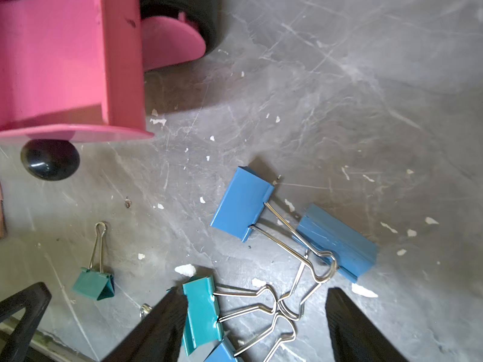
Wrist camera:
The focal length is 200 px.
1. Please report the offset of the blue clip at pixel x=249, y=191 from the fingertips as a signed x, y, z triple in centimeters along the camera axes x right, y up, z forward.
(-0.3, 4.3, 6.6)
2. Relative to the gripper's fingertips, what are the x, y and z of the black knob? Camera axes x right, y up, z forward; units centimeters.
(-14.0, 6.6, 4.5)
